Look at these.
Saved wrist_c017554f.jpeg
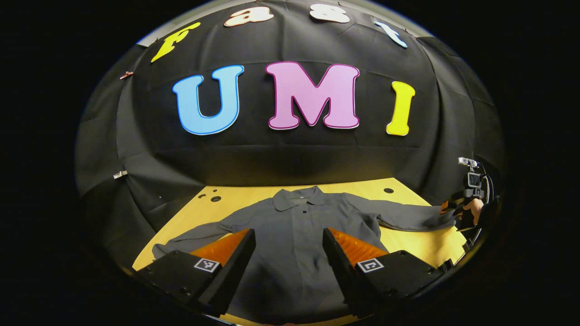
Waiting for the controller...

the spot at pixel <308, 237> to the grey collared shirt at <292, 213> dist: 14.9 centimeters
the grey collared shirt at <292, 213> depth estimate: 50.4 centimeters
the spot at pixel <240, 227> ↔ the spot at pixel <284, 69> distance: 65.1 centimeters
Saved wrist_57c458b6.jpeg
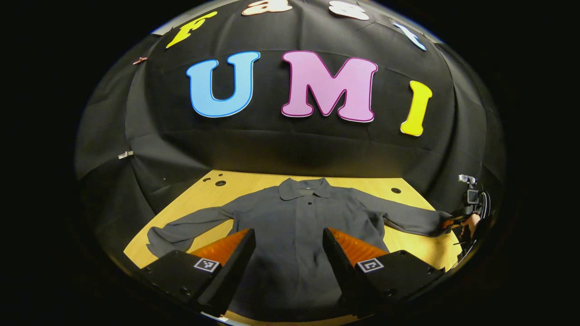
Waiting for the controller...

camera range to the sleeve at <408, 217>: 36.2 centimeters
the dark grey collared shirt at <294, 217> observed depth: 41.4 centimeters
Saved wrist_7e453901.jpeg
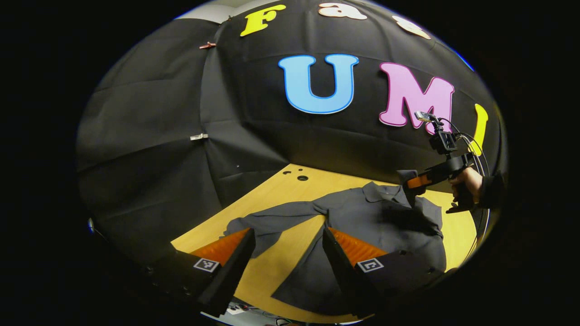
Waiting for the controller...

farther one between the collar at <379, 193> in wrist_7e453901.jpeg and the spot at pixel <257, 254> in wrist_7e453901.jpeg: the collar at <379, 193> in wrist_7e453901.jpeg
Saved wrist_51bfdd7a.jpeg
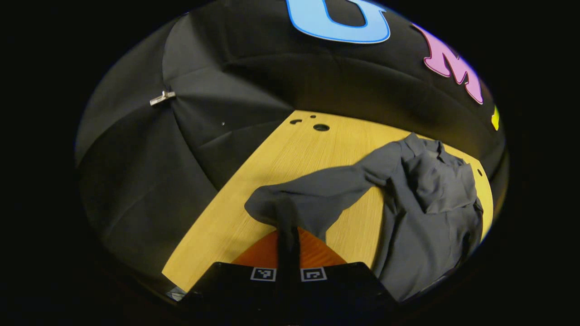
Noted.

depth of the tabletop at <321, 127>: 45.5 centimeters
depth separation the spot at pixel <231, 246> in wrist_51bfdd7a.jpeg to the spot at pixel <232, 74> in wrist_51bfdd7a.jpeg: 23.6 centimeters
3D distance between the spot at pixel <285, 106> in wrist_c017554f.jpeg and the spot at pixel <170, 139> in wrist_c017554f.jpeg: 58.7 centimeters
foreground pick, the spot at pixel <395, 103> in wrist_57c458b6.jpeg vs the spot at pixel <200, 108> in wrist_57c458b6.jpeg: the spot at pixel <395, 103> in wrist_57c458b6.jpeg
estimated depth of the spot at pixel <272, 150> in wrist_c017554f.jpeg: 59.5 centimeters
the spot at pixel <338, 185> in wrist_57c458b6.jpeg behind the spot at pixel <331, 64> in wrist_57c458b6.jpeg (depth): 23.9 centimeters
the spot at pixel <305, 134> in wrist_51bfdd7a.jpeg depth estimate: 42.7 centimeters
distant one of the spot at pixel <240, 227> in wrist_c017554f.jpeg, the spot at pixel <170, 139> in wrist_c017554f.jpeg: the spot at pixel <170, 139> in wrist_c017554f.jpeg
